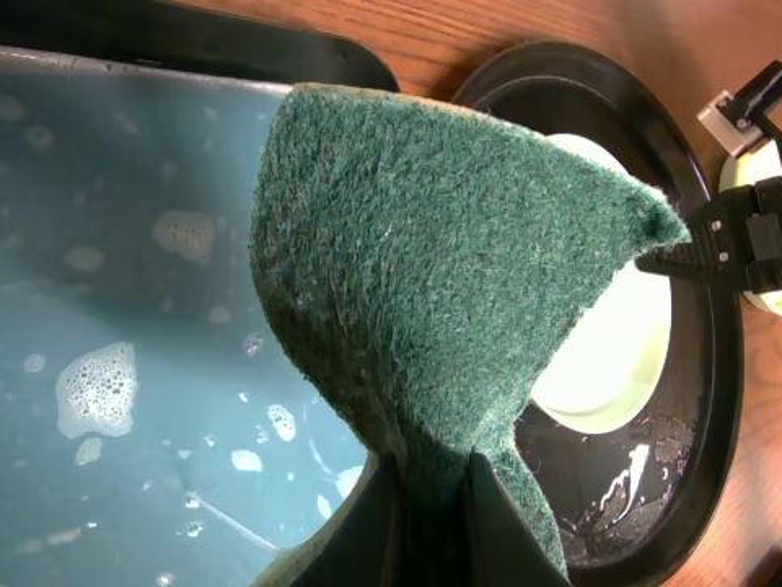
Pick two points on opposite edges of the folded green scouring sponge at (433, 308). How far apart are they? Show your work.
Actual size ≈ 5.8 cm
Edges: (380, 456), (501, 121)
Apparent size = √((501 − 380)² + (456 − 121)²) = 356 px
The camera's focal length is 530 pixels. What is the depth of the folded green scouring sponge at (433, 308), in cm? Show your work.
Distance from the camera = focal length × actual size / apparent size = 530 × 5.8 / 356 = 8.6 cm
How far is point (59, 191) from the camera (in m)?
0.18
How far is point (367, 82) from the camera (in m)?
0.23
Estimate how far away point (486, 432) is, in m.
0.09
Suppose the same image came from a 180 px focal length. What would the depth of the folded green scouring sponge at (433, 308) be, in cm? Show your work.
Distance from the camera = focal length × actual size / apparent size = 180 × 5.8 / 356 = 2.9 cm
